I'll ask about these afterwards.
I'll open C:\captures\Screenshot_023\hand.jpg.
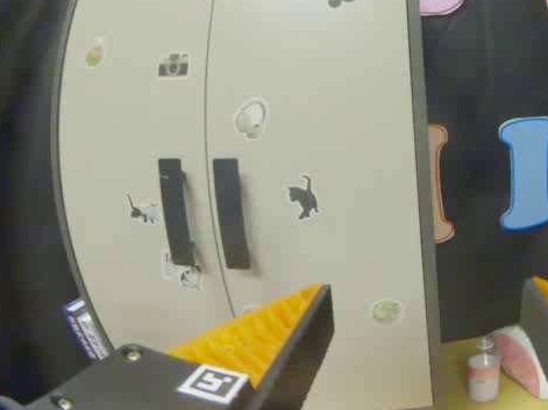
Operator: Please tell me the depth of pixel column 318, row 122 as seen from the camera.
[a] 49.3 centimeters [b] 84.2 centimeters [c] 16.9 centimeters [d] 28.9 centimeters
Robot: a
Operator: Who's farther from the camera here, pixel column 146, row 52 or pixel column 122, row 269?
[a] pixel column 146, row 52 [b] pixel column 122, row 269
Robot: b
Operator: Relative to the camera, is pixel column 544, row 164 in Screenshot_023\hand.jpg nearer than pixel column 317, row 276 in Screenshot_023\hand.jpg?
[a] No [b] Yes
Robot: a
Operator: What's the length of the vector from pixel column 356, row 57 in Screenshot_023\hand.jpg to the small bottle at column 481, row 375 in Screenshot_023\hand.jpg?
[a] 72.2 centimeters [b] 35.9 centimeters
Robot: a
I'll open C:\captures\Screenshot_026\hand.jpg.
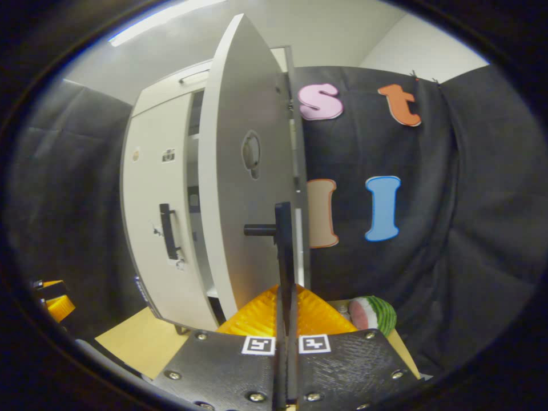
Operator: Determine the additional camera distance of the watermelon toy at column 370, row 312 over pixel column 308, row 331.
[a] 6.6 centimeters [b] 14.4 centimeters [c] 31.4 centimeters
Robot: c
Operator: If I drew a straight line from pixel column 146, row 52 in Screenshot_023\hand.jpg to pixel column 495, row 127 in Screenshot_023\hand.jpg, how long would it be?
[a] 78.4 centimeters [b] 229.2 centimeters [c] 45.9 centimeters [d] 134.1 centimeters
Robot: a
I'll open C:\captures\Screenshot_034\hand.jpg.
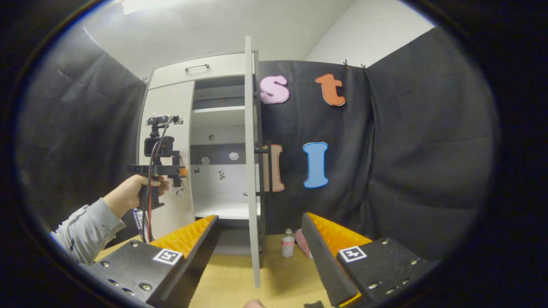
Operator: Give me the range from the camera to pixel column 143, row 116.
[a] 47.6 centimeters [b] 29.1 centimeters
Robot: a
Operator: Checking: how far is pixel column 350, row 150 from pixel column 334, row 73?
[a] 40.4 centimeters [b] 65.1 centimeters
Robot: b
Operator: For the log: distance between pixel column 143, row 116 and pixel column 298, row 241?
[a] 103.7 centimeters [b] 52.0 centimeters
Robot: a
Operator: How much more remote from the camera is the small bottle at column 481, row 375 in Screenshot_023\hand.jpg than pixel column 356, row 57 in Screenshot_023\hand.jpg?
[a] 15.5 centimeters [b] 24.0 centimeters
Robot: a
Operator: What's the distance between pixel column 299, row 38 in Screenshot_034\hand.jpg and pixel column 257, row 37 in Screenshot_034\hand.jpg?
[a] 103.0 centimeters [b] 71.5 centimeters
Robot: b
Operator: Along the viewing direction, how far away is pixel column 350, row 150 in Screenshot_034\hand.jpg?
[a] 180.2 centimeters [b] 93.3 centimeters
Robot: b
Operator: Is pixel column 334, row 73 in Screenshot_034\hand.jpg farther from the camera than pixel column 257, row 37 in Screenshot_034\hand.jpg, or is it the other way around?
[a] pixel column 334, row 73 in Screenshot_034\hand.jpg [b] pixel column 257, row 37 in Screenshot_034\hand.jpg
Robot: b
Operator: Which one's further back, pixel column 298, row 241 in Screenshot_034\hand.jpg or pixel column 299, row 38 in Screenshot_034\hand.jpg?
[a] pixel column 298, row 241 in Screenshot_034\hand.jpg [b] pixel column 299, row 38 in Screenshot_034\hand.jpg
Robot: b
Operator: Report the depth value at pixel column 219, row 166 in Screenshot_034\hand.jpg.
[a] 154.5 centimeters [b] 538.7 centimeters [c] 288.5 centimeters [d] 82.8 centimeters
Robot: d
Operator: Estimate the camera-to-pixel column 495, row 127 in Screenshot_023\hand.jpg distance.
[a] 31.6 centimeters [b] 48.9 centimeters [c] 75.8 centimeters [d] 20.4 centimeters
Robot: c
